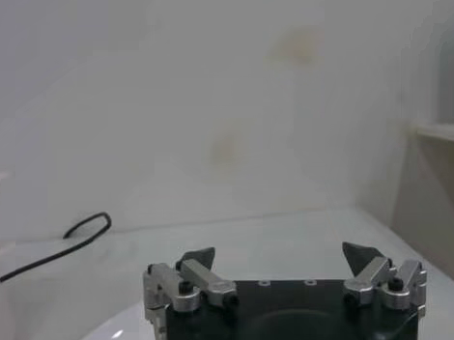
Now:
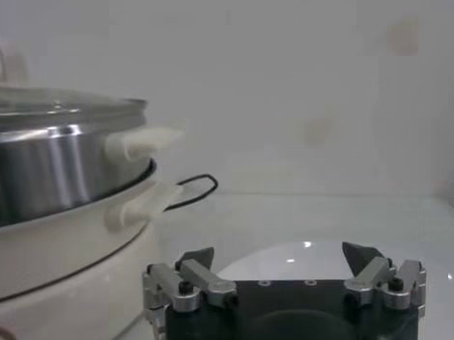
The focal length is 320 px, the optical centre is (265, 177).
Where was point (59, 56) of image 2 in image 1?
out of view
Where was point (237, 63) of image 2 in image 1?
[121, 83]
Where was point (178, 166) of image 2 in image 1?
[67, 205]
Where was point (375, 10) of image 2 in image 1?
[264, 19]
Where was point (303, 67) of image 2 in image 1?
[197, 82]
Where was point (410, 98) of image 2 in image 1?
[313, 107]
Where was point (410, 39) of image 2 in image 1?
[304, 47]
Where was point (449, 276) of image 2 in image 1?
hidden
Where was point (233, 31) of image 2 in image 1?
[112, 48]
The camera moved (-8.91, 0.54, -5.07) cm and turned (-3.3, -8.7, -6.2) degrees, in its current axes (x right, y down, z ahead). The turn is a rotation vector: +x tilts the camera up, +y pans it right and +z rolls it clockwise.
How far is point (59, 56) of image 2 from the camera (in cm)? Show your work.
Match in image 1: out of view, so can't triangulate
Depth by eye ≈ 63.9 cm
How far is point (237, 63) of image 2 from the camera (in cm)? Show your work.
Match in image 1: (121, 83)
Lens distortion: small
Corrected for the turn = (121, 83) rotated by (3.3, 8.7, 6.2) degrees = (185, 56)
Shift in x = 185 − 237 = -52 px
Pixels from centre = 185 − 265 = -80 px
Depth = (focal length × move right − pixels from centre × move ahead) ÷ shift = (320 × (-8.91) − (-80) × (-5.07)) ÷ (-52) = (-2851.2 − 405.6) ÷ (-52) = -3256.8 ÷ (-52) = 62.6 cm
